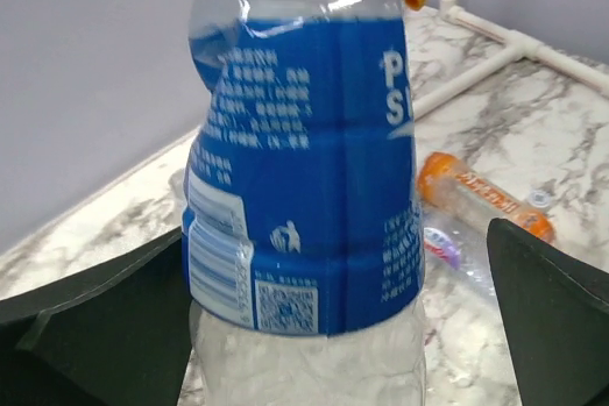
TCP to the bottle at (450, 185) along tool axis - 10.2 in.
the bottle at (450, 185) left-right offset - Right by 4.0 in.
